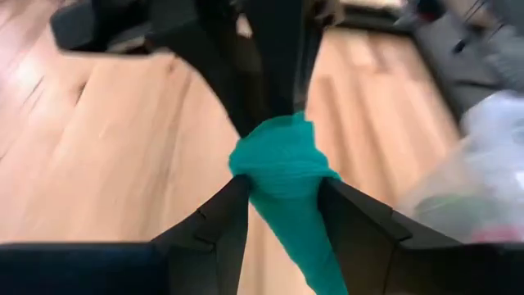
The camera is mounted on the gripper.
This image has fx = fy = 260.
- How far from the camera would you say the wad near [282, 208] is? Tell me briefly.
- 10.5 centimetres, roughly.
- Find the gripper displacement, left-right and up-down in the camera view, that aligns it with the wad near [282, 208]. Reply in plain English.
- 0.2 centimetres left and 0.5 centimetres down to line up with the wad near [282, 208].
